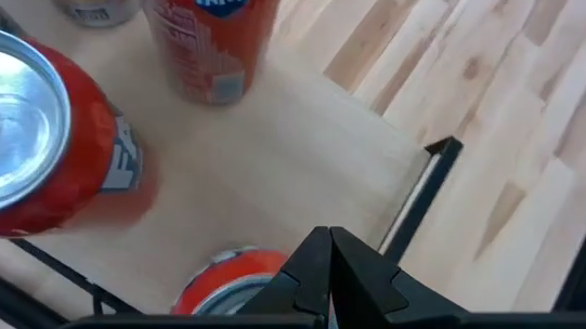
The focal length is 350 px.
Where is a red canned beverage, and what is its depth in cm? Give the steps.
Position in the image: (48, 153)
Endpoints: (46, 47), (46, 229)
Size in pixels = 229 − 47 = 182 px
Real size ≈ 5.6 cm
Depth = focal length × real size / size in pixels = 350 × 5.6 / 182 = 10.8 cm
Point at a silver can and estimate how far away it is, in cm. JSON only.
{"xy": [100, 5], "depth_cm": 19.9}
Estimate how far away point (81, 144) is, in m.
0.108
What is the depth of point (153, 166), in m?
0.219
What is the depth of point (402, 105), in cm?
42.8
